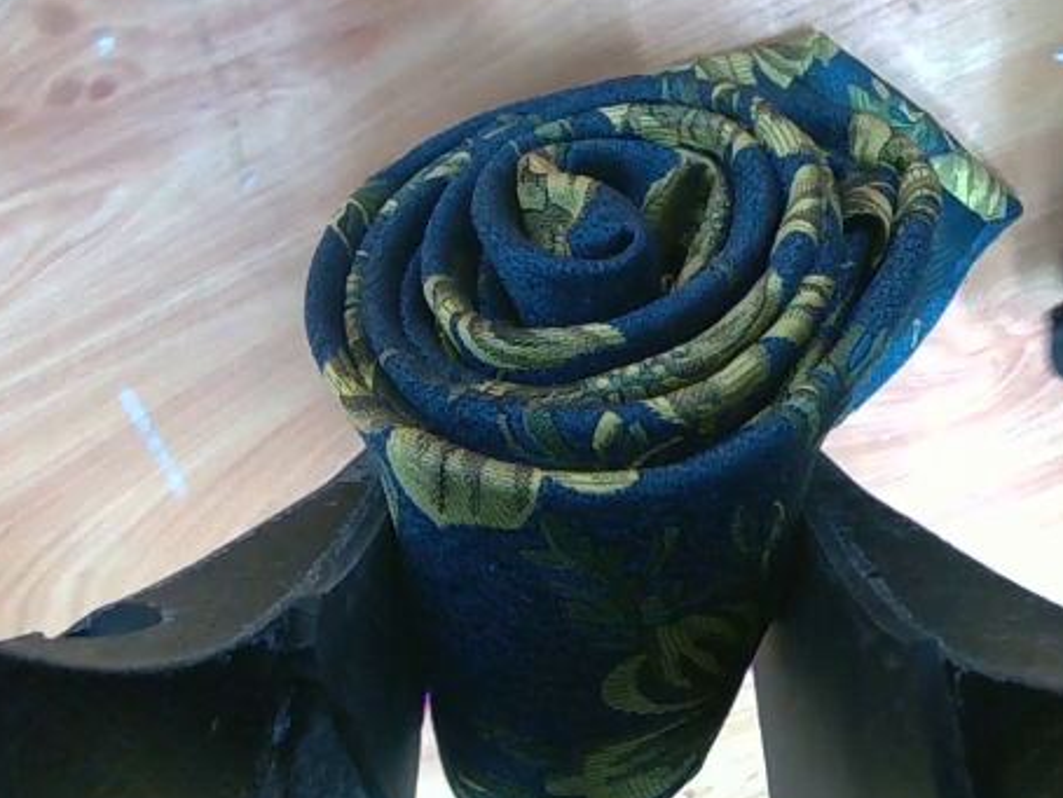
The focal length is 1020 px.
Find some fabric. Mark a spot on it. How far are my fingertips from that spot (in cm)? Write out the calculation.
Where the fingertips would meet: at (598, 427), depth: about 14.9 cm
Fabric: at (642, 270), depth: about 10.3 cm
Ahead = object depth - fingertip depth = 10.3 - 14.9 = -4.6 cm
Right of the fingertips: about 0.5 cm
Down from the fingertips: about -2.1 cm
Straight-line distance = sqrt(ahead^2 + right^2 + down^2) = sqrt((-4.6)^2 + 0.5^2 + (-2.1)^2) = 5.1 cm
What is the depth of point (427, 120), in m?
0.16
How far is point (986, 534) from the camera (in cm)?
20.9
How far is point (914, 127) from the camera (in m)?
0.16
